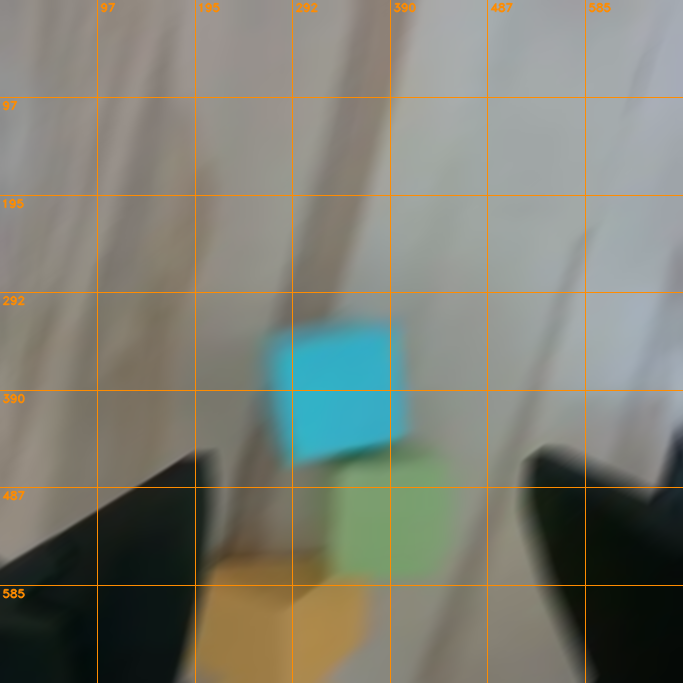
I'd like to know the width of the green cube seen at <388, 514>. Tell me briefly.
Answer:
Probably around 3.0 centimeters.
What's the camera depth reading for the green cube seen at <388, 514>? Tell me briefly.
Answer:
Roughly 16.2 centimeters.
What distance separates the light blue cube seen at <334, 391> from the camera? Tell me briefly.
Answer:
Looks like 15.5 centimeters.
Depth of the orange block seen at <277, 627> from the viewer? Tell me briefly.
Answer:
Maybe 16.7 centimeters.
